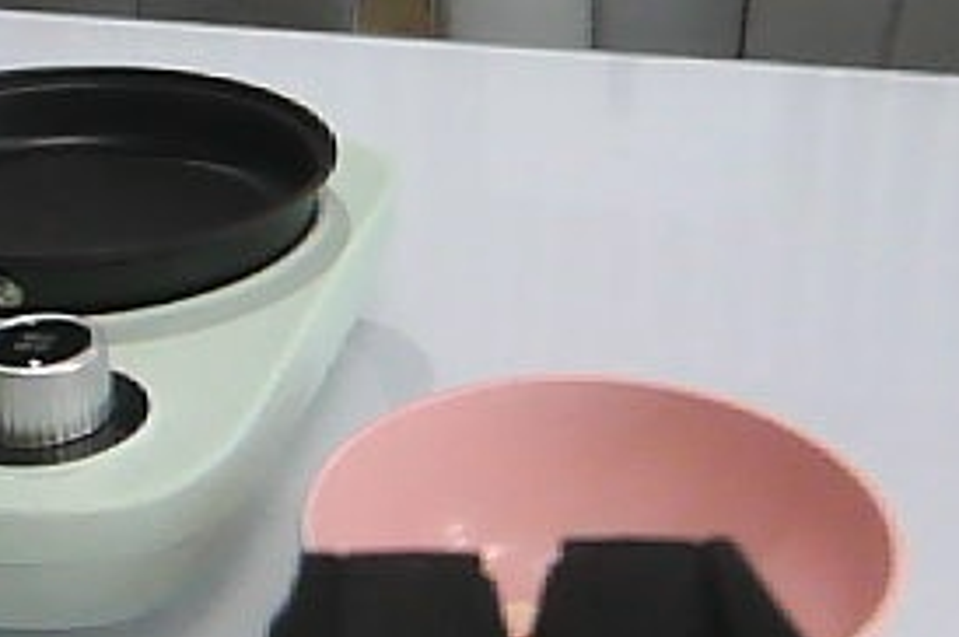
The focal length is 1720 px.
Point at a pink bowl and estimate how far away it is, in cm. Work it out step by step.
Pixel: (502, 470)
Opposite edges: (306, 506), (890, 520)
Apparent size = √((890 - 306)² + (520 - 506)²) = 584 px
Actual size ≈ 13.2 cm
Depth = focal length · actual size / apparent size = 1720 · 13.2 / 584 = 38.9 cm
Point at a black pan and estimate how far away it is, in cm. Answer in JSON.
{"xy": [64, 190], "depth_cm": 55.8}
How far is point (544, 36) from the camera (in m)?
1.322
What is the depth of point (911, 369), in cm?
58.8
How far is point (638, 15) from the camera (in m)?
1.351
